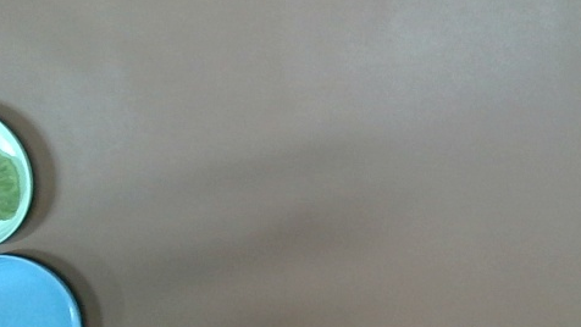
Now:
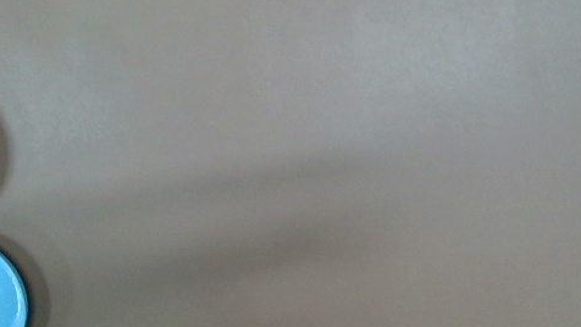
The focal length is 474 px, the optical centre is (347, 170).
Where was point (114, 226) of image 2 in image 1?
[160, 242]
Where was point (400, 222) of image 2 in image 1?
[446, 228]
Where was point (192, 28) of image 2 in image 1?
[229, 43]
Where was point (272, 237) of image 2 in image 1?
[317, 247]
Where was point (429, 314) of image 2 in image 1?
[477, 318]
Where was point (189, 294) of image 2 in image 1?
[237, 306]
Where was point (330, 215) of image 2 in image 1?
[374, 223]
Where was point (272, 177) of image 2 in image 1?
[315, 188]
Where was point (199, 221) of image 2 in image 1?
[244, 234]
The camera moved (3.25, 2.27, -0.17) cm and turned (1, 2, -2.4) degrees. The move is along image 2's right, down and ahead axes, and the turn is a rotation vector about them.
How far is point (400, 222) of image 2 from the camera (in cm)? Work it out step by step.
Same point in image 1: (446, 228)
Lens distortion: small
With the camera's turn undone = (446, 228) rotated by (-1, -2, 2.4) degrees = (426, 240)
Parallax in x = 426 − 400 = 26 px
Pixels from centre = 426 − 347 = 79 px
Depth = (focal length × move right − pixels from centre × move ahead) ÷ parallax = (474 × 3.25 − 79 × (-0.17)) ÷ 26 = (1540.5 − (-13.43)) ÷ 26 = 1553.93 ÷ 26 = 59.8 cm
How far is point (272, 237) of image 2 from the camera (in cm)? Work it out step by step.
Same point in image 1: (317, 247)
Lens distortion: small
With the camera's turn undone = (317, 247) rotated by (-1, -2, 2.4) degrees = (297, 254)
Parallax in x = 297 − 272 = 25 px
Pixels from centre = 297 − 347 = -50 px
Depth = (focal length × move right − pixels from centre × move ahead) ÷ parallax = (474 × 3.25 − (-50) × (-0.17)) ÷ 25 = (1540.5 − 8.5) ÷ 25 = 1532 ÷ 25 = 61.3 cm
